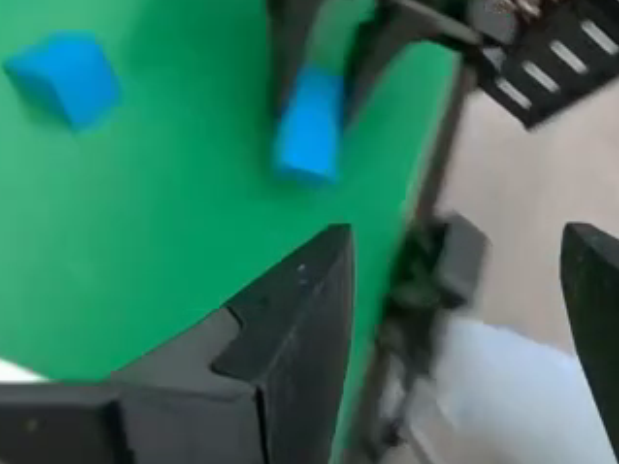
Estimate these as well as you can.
how wide is the block seen at (61, 70), more than 3 inches?
=> no
